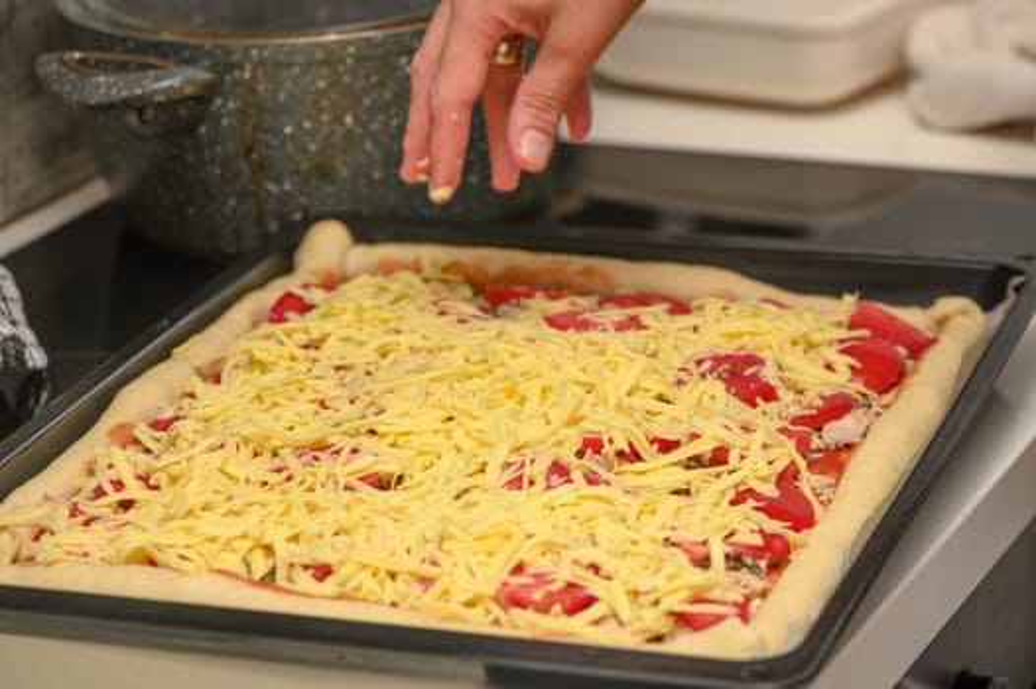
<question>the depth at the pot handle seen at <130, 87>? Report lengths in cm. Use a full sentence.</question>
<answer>The pot handle seen at <130, 87> sits 135.5 centimeters from the camera.</answer>
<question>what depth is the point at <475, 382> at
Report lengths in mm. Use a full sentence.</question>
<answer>The point at <475, 382> is at a depth of 1205 millimeters.</answer>
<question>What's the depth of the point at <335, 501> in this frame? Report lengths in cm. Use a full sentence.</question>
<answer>The point at <335, 501> sits 112.0 centimeters from the camera.</answer>
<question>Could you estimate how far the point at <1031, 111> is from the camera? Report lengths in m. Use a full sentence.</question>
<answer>From the viewpoint of this photo, the point at <1031, 111> is 1.615 meters away.</answer>
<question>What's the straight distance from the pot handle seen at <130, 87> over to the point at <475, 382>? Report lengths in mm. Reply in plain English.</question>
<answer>Straight-line distance, the pot handle seen at <130, 87> to the point at <475, 382>: 263 millimeters.</answer>
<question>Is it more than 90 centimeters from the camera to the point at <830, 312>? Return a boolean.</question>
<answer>true</answer>
